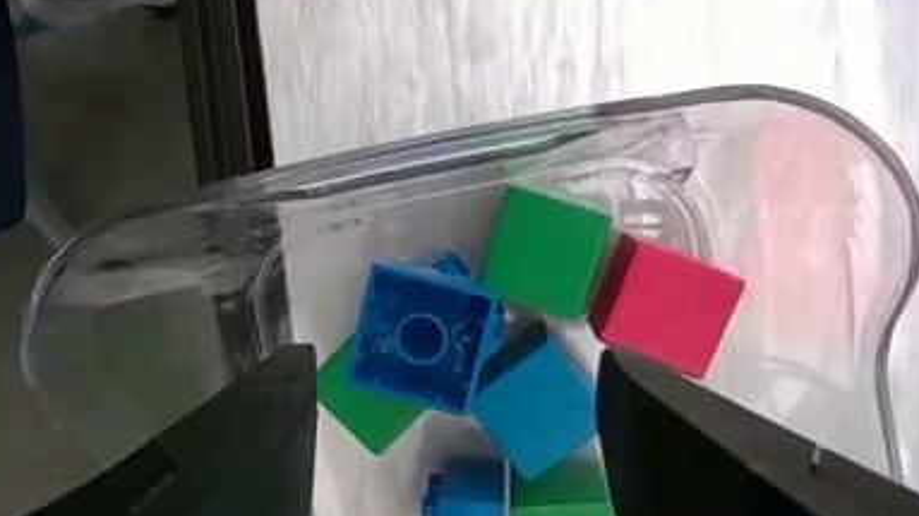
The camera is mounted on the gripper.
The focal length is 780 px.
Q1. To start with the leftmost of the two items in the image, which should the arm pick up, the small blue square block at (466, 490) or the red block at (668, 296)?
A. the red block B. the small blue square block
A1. B.

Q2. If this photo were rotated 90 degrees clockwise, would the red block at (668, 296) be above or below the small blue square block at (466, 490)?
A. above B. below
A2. B.

